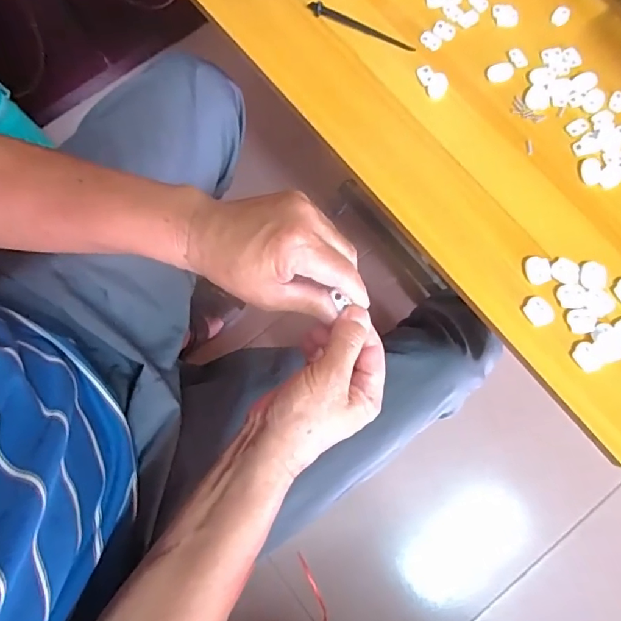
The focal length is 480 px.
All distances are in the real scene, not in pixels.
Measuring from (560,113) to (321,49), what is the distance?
22.1 cm

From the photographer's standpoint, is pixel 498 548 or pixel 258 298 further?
pixel 498 548

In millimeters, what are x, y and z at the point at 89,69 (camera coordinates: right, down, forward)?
(-406, -444, 881)

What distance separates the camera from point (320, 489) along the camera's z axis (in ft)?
1.396

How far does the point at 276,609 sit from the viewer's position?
79.1cm

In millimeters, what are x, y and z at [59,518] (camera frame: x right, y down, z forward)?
(-157, 130, 305)

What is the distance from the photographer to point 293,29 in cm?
43.9

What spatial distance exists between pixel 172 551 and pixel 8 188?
0.260m

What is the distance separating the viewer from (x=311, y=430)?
314mm

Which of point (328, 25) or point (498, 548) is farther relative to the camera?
point (498, 548)

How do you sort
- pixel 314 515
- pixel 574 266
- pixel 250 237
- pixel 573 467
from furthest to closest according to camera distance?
pixel 573 467 > pixel 314 515 > pixel 574 266 > pixel 250 237

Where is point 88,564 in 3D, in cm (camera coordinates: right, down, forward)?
(-15.6, 17.9, 34.4)

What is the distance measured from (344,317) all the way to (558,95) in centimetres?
28.5

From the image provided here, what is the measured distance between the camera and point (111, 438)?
382mm

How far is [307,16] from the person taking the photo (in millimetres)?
435

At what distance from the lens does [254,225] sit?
31.3 cm

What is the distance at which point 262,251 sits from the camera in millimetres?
310

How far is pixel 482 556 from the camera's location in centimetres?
84.4

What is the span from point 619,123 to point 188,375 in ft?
1.594

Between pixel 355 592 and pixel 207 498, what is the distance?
66.3 centimetres

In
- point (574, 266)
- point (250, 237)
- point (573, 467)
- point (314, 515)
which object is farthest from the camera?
point (573, 467)

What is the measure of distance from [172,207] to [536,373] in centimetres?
30.4
